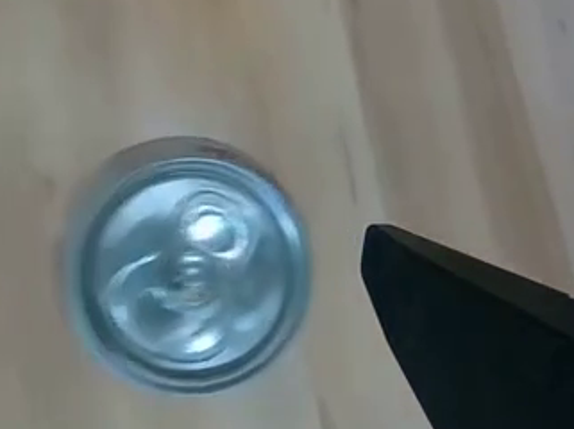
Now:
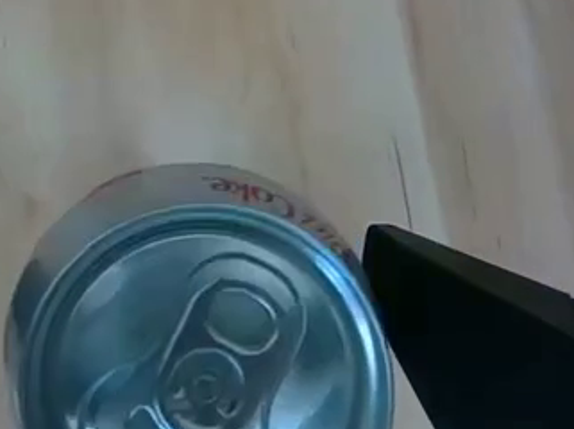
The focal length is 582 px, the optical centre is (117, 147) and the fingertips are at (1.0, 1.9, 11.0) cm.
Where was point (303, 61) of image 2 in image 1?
[266, 65]
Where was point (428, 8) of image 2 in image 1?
[367, 25]
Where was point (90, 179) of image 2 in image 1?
[96, 162]
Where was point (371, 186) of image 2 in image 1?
[323, 166]
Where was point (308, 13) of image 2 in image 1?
[270, 28]
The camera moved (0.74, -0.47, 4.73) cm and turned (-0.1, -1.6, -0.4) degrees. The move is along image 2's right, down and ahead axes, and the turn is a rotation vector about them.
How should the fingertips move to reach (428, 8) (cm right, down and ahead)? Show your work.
Match in image 1: (367, 25)
Lens distortion: small
With the camera's turn undone = (367, 25) rotated by (0.1, 1.6, 0.4) degrees = (387, 24)
Parallax in x = 387 - 428 = -41 px
Pixels from centre = 387 - 117 = 270 px
Depth = (focal length × move right - pixels from centre × move ahead) / parallax = (582 × 0.74 - 270 × 4.73) / (-41) = (430.68 - 1277.1) / (-41) = -846.42 / (-41) = 20.6 cm
Right of the camera = (x - centre x) × depth / focal length = (428 - 117) × 20.6 / 582 = 11.0 cm
Down from the camera = (y - centre y) × depth / focal length = (8 - 147) × 20.6 / 582 = -4.9 cm
From the fingertips = (right, down, depth) - fingertips = (11.0, -4.9, 20.6) - (1.0, 1.9, 11.0) = (10.0, -6.8, 9.6) cm
Would the fingertips close on that exact spot? no
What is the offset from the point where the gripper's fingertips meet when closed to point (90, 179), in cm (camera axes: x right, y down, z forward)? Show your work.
Match in image 1: (96, 162)
Lens distortion: small
With the camera's turn undone = (96, 162) rotated by (0.1, 1.6, 0.4) degrees = (112, 161)
Parallax in x = 112 - 90 = 22 px
Pixels from centre = 112 - 117 = -5 px
Depth = (focal length × move right - pixels from centre × move ahead) / parallax = (582 × 0.74 - (-5) × 4.73) / 22 = (430.68 - (-23.65)) / 22 = 454.33 / 22 = 20.7 cm
Right of the camera = (x - centre x) × depth / focal length = (90 - 117) × 20.7 / 582 = -1.0 cm
Down from the camera = (y - centre y) × depth / focal length = (179 - 147) × 20.7 / 582 = 1.1 cm
From the fingertips = (right, down, depth) - fingertips = (-1.0, 1.1, 20.7) - (1.0, 1.9, 11.0) = (-2.0, -0.8, 9.7) cm
Would the fingertips close on that exact spot? no
